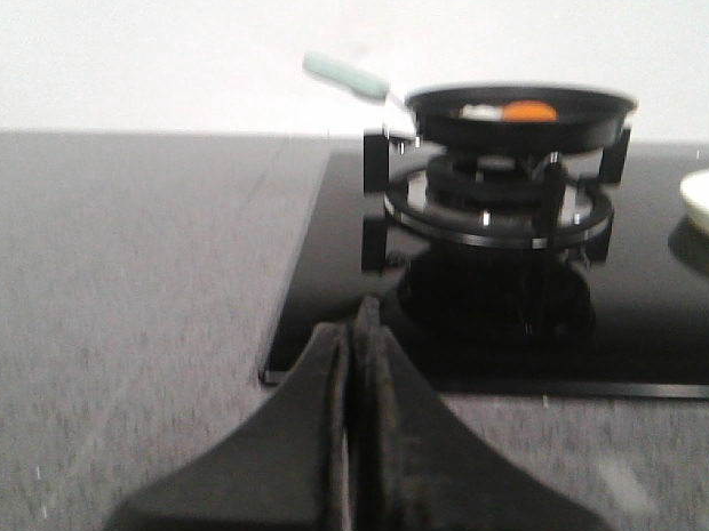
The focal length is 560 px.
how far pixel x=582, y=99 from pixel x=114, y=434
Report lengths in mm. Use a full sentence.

The distance separating pixel x=582, y=99 and pixel x=114, y=434 is roughly 400 mm.

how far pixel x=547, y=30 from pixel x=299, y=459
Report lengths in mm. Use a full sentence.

The distance separating pixel x=547, y=30 and pixel x=299, y=459 is roughly 689 mm.

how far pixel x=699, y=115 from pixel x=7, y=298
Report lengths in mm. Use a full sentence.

The distance separating pixel x=699, y=115 and pixel x=7, y=298 is roughly 746 mm.

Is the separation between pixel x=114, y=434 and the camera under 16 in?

yep

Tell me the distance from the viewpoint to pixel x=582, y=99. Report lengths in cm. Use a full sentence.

In camera coordinates, pixel x=582, y=99 has a depth of 44.0 cm.

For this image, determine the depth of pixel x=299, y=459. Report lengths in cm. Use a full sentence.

In this image, the depth of pixel x=299, y=459 is roughly 6.8 cm.

